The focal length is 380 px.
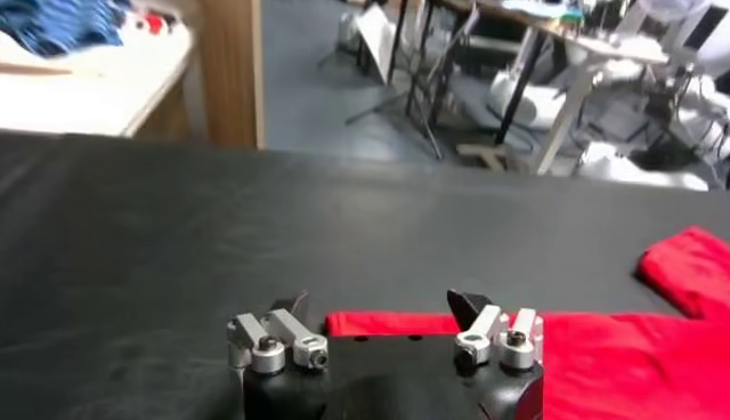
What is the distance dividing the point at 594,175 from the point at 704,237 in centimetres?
164.1

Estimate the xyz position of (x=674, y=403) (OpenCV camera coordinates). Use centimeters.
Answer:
(21.5, 13.0, 25.9)

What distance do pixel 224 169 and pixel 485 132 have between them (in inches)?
92.54

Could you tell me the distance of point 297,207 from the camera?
360 millimetres

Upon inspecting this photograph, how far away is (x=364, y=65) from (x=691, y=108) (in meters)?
2.281

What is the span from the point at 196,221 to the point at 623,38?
5.460 feet

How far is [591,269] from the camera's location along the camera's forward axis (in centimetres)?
35.8

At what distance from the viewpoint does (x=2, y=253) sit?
0.266 m

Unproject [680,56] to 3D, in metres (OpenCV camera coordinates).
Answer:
(1.316, -0.663, 1.555)

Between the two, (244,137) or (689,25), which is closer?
(244,137)

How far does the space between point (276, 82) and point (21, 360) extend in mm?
2615

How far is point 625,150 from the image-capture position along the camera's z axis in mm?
2080

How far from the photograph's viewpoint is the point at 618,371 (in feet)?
0.889

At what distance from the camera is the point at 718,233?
450 mm

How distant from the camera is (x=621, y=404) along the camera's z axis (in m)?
0.251

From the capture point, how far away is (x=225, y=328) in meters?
0.250

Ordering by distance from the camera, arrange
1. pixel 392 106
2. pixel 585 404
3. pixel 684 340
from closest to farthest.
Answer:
pixel 585 404 < pixel 684 340 < pixel 392 106

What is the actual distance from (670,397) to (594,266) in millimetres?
129

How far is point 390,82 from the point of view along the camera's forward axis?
2.936 metres

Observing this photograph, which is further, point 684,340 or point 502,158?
point 502,158

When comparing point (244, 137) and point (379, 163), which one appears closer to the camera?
point (379, 163)

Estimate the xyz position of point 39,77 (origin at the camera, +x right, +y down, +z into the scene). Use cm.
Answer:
(-41.7, -17.8, 47.8)

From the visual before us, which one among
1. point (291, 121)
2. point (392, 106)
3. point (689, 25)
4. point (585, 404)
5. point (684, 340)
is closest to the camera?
point (585, 404)
